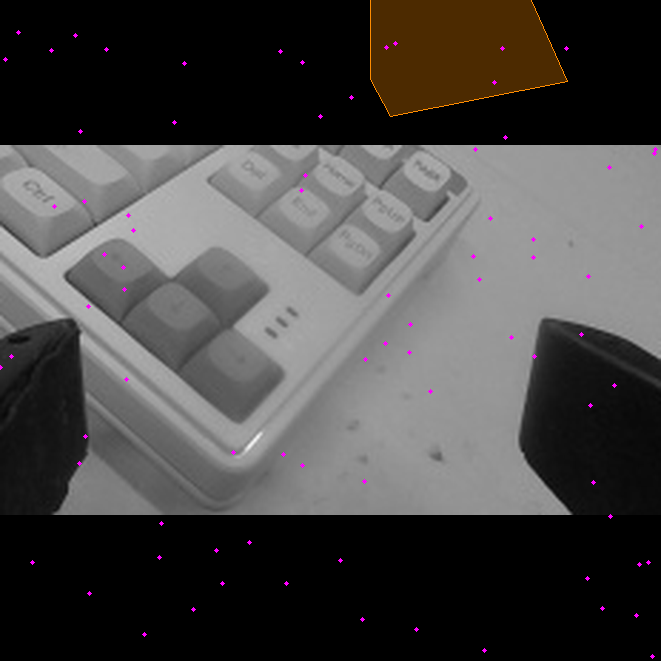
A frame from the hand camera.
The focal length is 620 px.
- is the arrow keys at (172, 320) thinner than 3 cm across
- yep
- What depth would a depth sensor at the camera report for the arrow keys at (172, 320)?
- roughly 14.7 cm
